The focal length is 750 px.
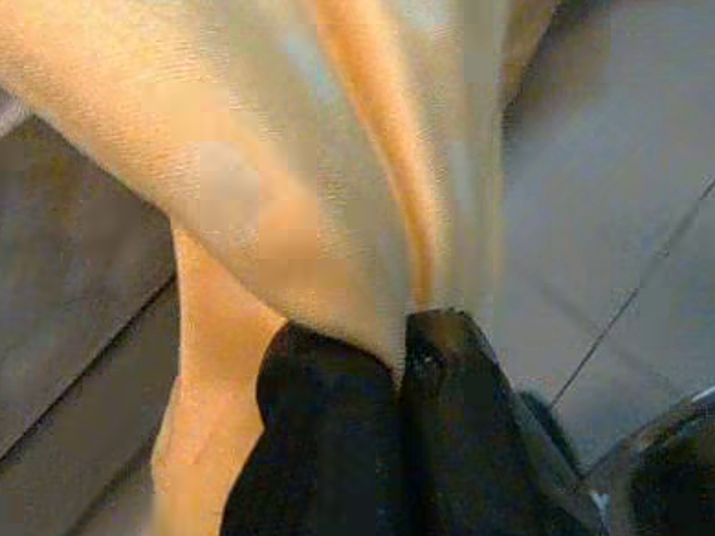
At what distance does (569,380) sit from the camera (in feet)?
2.167

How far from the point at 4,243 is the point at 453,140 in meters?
0.212

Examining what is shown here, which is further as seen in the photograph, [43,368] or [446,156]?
[43,368]

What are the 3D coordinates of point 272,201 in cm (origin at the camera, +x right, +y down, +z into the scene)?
(-0.8, -0.6, 7.2)

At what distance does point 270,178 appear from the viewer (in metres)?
0.072

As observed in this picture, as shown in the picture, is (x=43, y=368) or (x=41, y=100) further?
(x=43, y=368)

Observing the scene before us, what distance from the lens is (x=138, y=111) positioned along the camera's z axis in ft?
0.224

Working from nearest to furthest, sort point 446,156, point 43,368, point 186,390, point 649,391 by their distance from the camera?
point 446,156 < point 186,390 < point 43,368 < point 649,391

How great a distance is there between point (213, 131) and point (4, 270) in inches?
9.07

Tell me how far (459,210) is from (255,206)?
0.028 meters

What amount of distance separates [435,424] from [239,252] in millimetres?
26

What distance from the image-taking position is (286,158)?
0.237 feet

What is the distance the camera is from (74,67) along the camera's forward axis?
0.069 metres

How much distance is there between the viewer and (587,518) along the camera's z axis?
6.5 cm

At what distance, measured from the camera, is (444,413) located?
7.0 cm

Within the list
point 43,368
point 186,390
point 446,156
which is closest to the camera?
point 446,156

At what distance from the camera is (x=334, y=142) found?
0.252 feet

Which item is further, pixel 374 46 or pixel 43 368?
pixel 43 368

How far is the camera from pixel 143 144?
0.228 ft

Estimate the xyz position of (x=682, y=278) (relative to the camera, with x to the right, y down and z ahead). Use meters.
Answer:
(0.297, 0.010, 0.696)

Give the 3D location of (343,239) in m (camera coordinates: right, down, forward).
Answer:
(-0.001, -0.003, 0.074)
